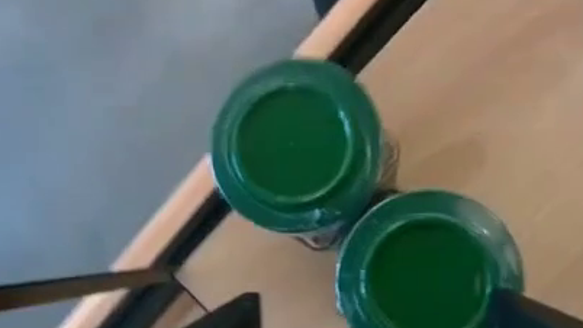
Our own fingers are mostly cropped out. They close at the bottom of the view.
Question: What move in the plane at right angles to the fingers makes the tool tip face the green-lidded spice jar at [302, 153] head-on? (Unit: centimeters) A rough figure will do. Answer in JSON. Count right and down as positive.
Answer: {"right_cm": -2, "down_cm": -3}

